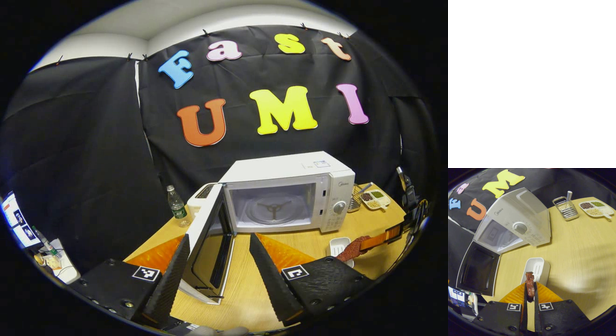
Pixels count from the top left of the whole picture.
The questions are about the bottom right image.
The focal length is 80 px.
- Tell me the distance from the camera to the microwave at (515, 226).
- 20.5cm
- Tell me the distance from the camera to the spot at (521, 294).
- 9.2cm
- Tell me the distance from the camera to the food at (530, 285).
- 11.6cm
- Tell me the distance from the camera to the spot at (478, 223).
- 73.8cm
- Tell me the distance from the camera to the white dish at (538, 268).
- 25.5cm
